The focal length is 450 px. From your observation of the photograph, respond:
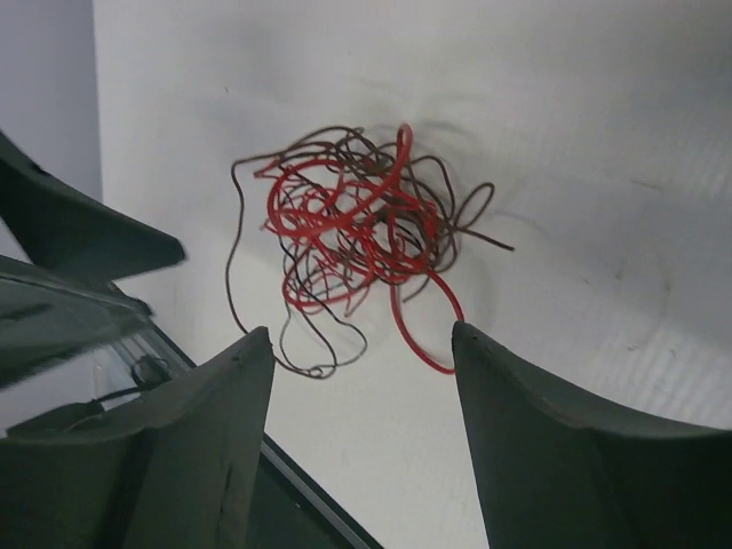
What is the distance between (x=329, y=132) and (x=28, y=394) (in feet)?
2.228

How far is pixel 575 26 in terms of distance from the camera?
173 mm

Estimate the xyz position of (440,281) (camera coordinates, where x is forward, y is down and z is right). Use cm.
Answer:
(23.2, 0.1, 3.8)

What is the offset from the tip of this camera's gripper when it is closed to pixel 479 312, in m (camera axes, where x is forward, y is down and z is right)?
(0.074, -0.001, 0.058)

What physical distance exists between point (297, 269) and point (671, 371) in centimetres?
22.7

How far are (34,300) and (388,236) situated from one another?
6.27 inches

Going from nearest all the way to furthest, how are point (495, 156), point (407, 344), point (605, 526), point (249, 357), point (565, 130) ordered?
point (605, 526)
point (249, 357)
point (565, 130)
point (495, 156)
point (407, 344)

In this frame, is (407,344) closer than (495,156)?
No

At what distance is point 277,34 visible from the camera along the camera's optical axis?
291 mm

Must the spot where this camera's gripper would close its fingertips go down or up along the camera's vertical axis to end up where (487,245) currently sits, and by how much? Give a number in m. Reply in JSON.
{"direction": "up", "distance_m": 0.035}

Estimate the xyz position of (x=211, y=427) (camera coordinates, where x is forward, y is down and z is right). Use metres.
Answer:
(0.088, 0.029, -0.031)

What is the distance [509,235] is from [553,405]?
0.451 feet

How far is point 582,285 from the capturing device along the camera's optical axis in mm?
188

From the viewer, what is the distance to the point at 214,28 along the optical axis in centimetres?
33.9

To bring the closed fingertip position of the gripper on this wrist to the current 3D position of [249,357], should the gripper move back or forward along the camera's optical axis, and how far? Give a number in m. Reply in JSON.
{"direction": "back", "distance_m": 0.033}

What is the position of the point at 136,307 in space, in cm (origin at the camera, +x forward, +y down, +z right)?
(17.5, 1.0, -9.1)

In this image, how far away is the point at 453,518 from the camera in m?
0.258

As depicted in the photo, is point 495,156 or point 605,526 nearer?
point 605,526

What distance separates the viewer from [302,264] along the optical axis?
31.3cm

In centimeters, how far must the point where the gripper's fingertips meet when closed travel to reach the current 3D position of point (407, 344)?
11.4

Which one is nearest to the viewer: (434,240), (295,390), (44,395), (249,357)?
(249,357)

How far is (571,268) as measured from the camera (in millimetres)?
190

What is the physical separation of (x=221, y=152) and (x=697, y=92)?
1.030ft

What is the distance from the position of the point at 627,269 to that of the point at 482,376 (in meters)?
0.100

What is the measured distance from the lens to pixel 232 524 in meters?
0.101

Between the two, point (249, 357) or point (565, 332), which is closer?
point (249, 357)

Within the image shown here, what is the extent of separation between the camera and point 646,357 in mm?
175
